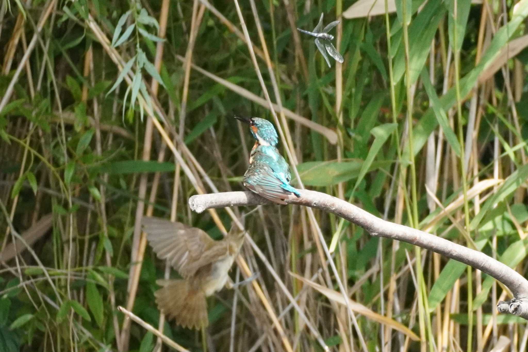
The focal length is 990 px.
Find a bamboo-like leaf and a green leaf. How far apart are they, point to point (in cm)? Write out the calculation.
Bamboo-like leaf: pixel (358, 307), depth ~ 145.4 cm
Green leaf: pixel (332, 171), depth ~ 143.2 cm
Difference in the image plane ~ 20.2 cm
Depth difference = 145.4 - 143.2 = 2.2 cm
Total distance = sqrt(difference in the image plane**2 + depth difference**2) = sqrt(20.2**2 + 2.2**2) = 20.3 cm
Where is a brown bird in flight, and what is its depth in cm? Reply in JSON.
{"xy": [191, 267], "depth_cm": 147.8}
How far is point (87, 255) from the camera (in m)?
1.68
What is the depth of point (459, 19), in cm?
136.3
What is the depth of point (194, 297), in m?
1.54
